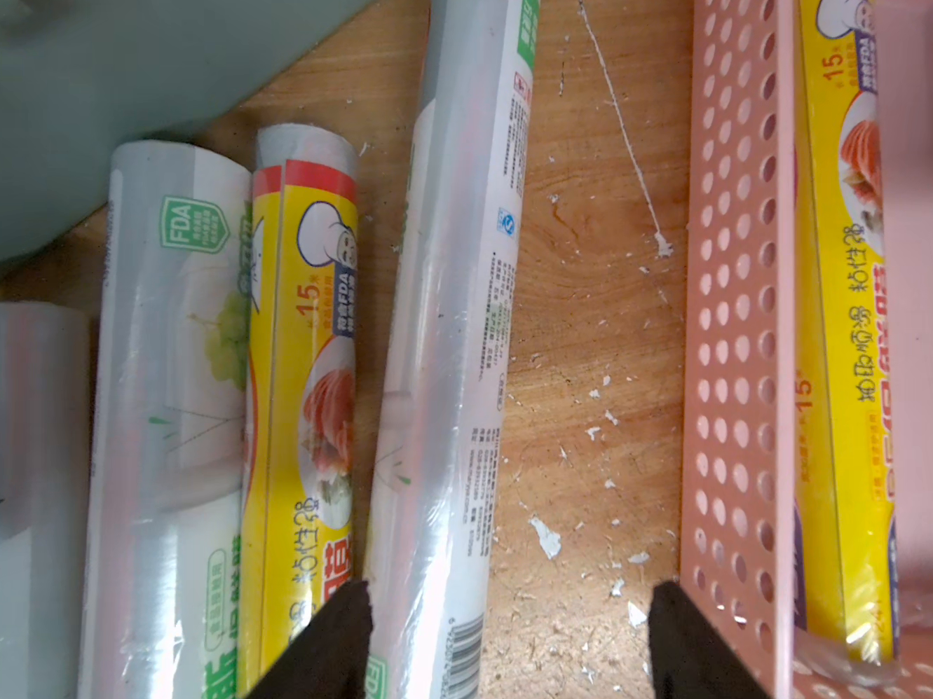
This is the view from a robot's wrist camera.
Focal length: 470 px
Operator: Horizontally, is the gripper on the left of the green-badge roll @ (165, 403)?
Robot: No
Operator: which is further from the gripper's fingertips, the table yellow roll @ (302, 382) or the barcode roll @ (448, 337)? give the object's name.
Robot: The table yellow roll
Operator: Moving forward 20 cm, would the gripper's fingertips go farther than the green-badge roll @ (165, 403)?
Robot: Yes
